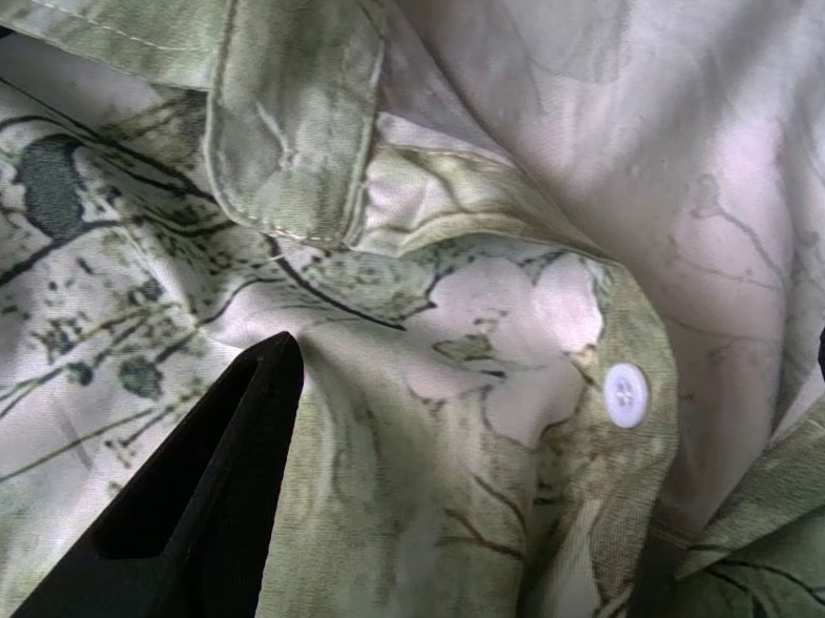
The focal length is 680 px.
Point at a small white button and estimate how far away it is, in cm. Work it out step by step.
Location: (624, 395)
Edges: (626, 363), (626, 428)
Size in pixels = 428 − 363 = 65 px
Actual size ≈ 1.2 cm
Distance = focal length × actual size ÷ size in pixels = 680 × 1.2 ÷ 65 = 12.6 cm
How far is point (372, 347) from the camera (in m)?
0.137
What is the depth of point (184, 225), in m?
0.140
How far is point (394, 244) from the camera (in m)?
0.123
